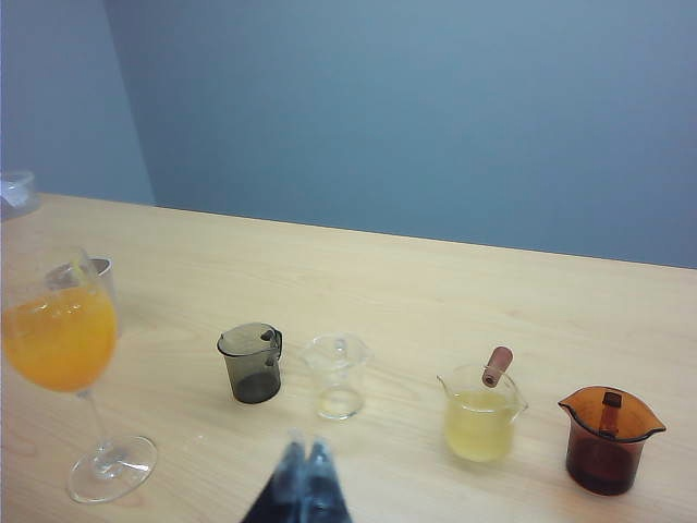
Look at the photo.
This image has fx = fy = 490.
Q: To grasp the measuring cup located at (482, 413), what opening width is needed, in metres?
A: Roughly 0.07 metres
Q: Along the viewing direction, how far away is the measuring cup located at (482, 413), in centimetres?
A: Roughly 40 centimetres
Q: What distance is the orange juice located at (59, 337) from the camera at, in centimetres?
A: Roughly 35 centimetres
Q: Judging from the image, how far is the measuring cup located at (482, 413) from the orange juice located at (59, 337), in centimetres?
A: Roughly 32 centimetres
